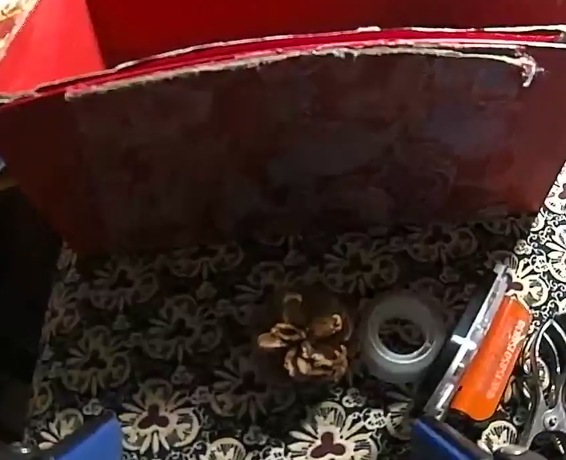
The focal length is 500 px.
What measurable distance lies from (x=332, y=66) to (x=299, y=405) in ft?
0.501

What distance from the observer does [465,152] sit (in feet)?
0.751

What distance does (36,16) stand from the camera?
0.238m

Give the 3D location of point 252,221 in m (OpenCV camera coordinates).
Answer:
(-0.016, -0.004, 0.267)

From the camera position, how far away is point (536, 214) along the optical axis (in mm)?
279

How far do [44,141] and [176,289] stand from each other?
0.110 meters

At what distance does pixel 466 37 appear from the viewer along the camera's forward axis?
182 mm

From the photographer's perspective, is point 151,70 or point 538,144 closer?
point 151,70

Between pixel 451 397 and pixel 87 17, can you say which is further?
pixel 87 17

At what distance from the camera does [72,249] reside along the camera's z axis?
0.276 metres

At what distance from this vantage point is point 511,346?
224 millimetres

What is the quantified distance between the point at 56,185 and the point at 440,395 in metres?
0.203

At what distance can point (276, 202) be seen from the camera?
25.5cm

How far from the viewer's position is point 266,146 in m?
0.218

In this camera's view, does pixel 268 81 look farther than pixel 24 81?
No

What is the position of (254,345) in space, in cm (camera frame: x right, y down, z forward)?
(-1.4, 5.8, 24.6)

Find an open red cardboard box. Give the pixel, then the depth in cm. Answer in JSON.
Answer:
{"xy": [311, 123], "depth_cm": 20.8}

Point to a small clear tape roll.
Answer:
(401, 341)

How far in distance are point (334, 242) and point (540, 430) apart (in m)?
0.149

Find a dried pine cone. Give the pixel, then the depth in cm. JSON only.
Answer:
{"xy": [307, 344], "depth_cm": 20.7}
